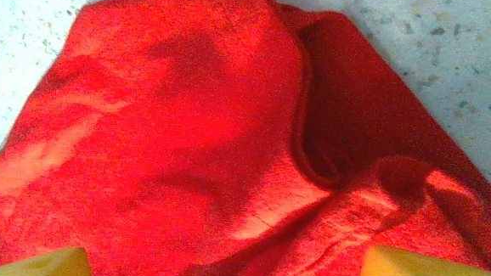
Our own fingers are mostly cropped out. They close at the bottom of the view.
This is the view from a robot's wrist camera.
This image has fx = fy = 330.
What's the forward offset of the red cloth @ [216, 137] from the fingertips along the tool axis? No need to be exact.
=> Approx. 4 cm.
